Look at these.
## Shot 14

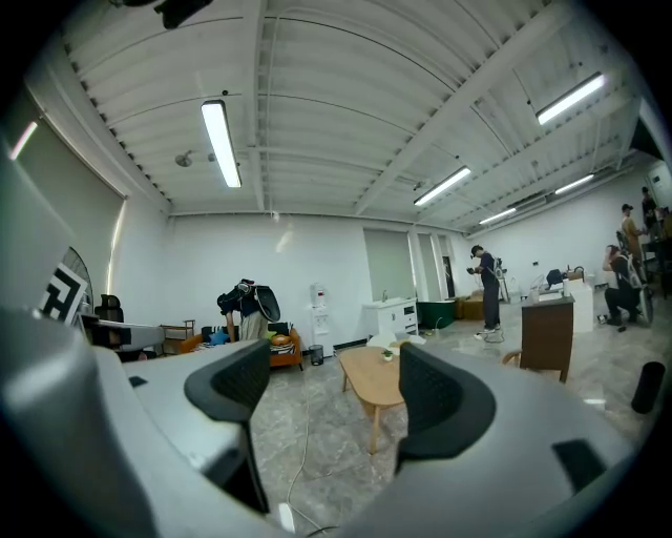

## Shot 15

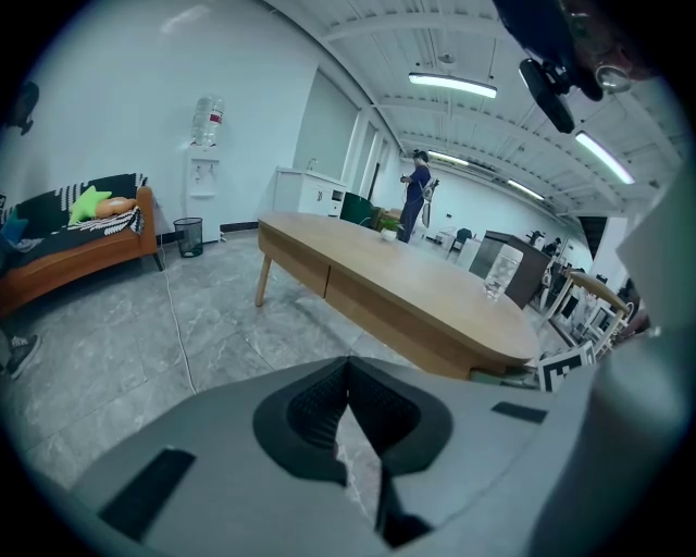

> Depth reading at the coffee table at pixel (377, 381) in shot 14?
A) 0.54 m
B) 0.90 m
B
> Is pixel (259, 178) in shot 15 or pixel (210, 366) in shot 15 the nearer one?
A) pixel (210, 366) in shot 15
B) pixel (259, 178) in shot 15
A
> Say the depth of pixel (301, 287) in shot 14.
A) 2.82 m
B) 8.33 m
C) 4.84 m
A
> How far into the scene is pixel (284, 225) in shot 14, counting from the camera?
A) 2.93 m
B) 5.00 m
A
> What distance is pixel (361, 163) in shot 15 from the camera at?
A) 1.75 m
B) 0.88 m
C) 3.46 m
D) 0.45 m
C
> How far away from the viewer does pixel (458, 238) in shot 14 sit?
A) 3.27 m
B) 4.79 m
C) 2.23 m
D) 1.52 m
B
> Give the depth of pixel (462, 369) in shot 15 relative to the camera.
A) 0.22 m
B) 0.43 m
A
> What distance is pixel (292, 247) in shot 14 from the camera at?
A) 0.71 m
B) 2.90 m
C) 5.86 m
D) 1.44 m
B
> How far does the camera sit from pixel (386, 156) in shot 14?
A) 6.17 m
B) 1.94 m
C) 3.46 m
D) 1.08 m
B
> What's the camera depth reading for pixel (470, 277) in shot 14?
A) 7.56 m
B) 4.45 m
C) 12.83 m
B
